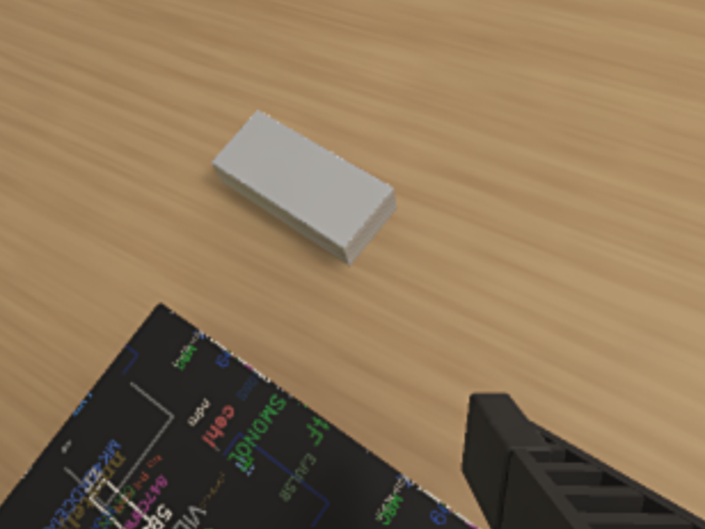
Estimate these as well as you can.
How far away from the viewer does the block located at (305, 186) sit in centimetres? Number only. 25.1
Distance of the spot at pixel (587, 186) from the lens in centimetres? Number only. 25.4
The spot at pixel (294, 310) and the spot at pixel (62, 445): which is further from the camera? spot at pixel (294, 310)
